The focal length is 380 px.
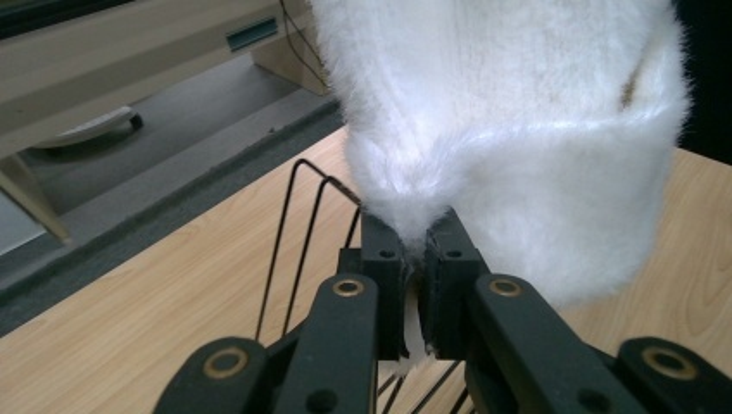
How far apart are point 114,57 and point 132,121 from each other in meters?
0.605

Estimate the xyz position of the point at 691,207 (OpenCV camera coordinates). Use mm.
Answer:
(364, 1, 416)

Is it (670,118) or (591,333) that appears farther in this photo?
(591,333)

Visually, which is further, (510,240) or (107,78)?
(107,78)

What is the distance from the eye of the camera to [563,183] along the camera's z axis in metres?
0.099

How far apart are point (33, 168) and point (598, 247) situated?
1.994 m

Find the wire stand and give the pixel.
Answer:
[297,233]

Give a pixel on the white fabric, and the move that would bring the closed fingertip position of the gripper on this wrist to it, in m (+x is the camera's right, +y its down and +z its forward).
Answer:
(484, 145), offset (0.020, -0.023, -0.020)

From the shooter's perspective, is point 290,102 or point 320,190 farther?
point 290,102

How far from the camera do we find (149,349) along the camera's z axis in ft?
1.128

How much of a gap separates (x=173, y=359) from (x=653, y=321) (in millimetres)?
432

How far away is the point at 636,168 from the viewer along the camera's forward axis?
9.8 centimetres

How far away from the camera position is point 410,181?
90 mm

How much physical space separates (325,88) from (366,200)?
1.733 meters

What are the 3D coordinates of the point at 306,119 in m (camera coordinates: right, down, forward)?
(-0.261, -0.381, 1.631)

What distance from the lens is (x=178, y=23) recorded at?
1189 millimetres

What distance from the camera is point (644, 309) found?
0.340m

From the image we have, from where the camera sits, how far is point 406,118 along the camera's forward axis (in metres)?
0.092

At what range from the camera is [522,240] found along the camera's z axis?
107 millimetres
